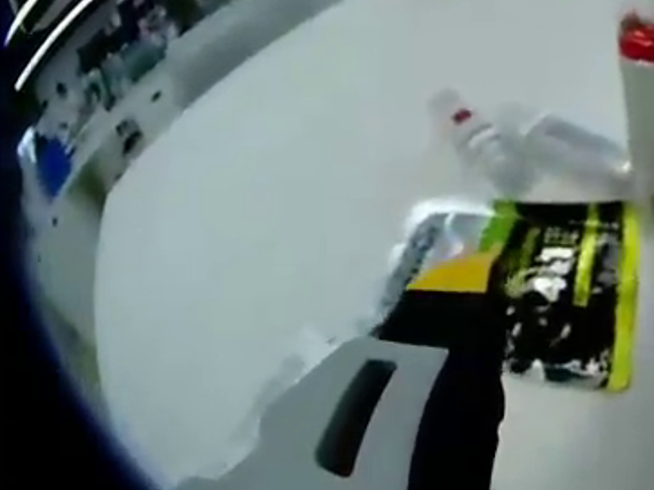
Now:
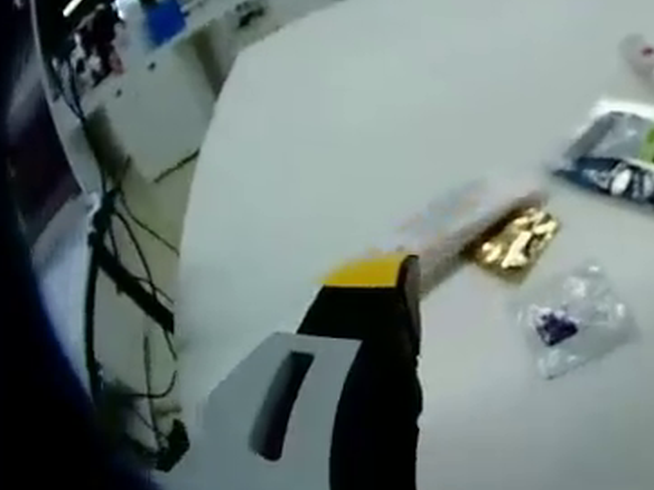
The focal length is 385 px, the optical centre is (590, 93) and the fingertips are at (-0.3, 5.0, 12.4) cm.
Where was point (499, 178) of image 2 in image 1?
[316, 341]
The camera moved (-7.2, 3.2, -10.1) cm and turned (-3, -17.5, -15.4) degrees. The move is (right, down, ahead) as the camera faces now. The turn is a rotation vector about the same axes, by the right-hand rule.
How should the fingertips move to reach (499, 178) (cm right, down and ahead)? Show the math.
In image 1: (316, 341)
Lens distortion: too large to triangulate
Depth ~ 30.1 cm
Right of the camera ~ -7.4 cm
Down from the camera ~ 6.9 cm
Offset = (right, down, depth) - fingertips = (-7.4, 6.9, 30.1) - (-0.3, 5.0, 12.4) = (-7.1, 1.9, 17.7) cm
Between the fingers? no
